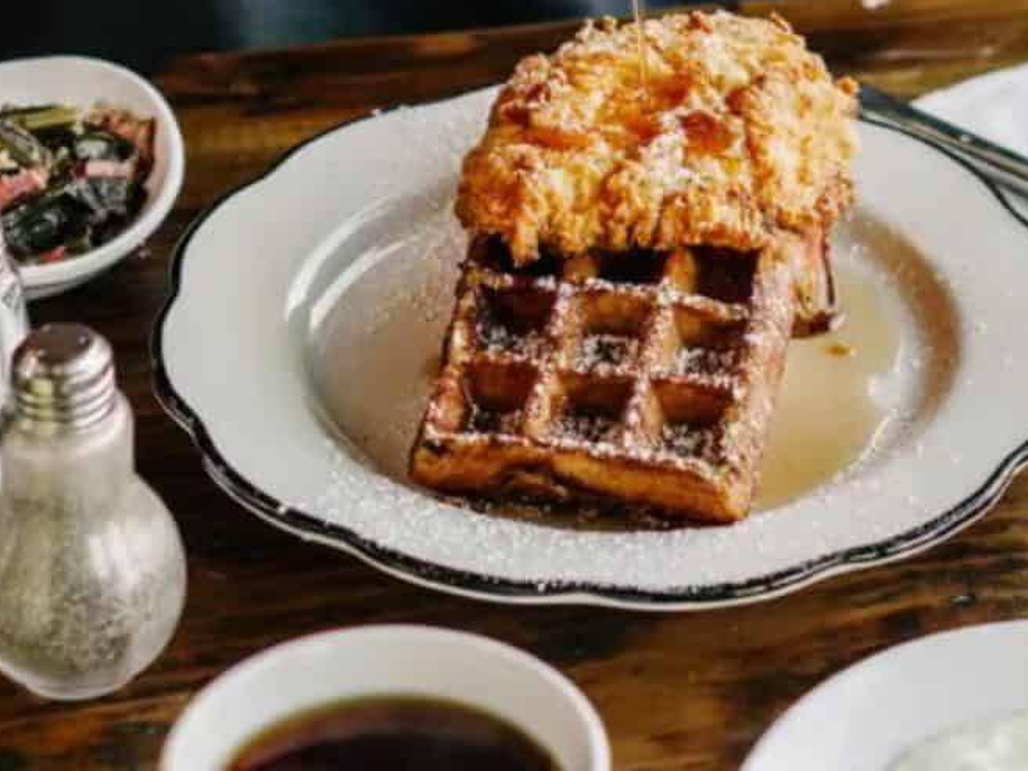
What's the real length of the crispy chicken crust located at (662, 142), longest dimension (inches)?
approximately 4.7 in

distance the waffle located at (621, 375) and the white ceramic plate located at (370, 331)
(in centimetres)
approximately 9.7 cm

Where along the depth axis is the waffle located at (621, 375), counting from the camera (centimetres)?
approximately 91.0 cm

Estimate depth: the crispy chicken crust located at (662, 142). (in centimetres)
approximately 95.3 cm

